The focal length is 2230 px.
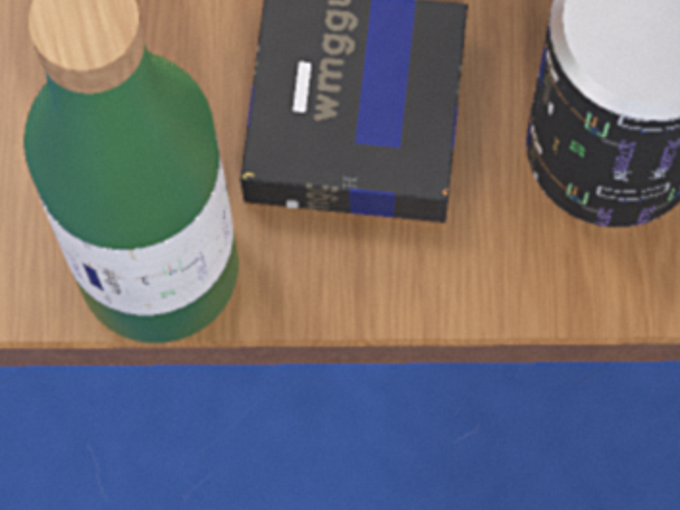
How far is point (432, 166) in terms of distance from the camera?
2.654ft

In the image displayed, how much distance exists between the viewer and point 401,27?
0.825m

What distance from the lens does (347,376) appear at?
4.756ft

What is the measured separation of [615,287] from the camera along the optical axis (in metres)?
0.824

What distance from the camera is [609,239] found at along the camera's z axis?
82.9 cm

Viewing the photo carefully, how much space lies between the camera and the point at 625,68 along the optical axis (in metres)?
0.718

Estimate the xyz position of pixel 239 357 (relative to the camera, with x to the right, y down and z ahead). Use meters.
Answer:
(-0.037, 0.038, 0.835)

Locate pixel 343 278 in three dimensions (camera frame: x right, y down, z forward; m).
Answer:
(0.001, 0.009, 0.826)

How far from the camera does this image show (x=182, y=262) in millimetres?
738

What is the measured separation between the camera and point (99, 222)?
686mm

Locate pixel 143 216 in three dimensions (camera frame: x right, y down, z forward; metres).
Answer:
(-0.060, -0.012, 0.685)

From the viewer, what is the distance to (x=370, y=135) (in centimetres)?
81.3
